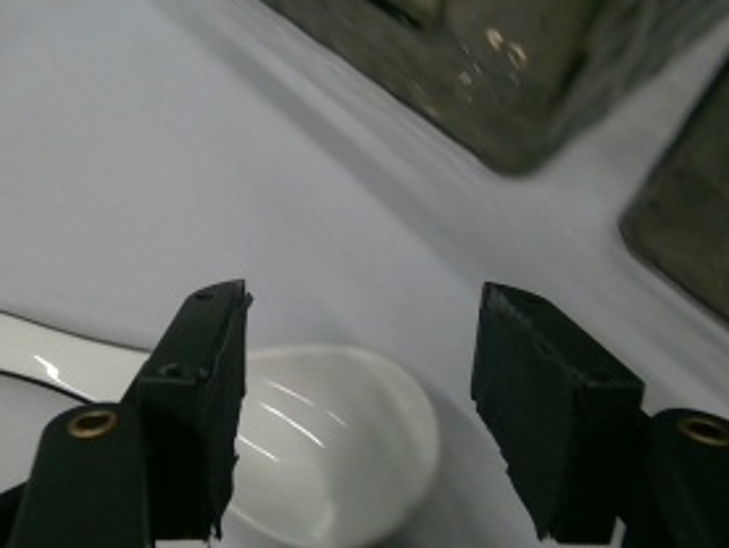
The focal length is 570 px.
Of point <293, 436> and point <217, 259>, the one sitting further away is point <217, 259>.
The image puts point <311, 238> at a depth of 15.9 cm.
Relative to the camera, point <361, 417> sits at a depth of 11.8 cm.
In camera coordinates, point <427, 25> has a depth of 15.0 cm.
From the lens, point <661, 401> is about 13.5 cm away.
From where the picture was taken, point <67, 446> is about 5.8 cm away.
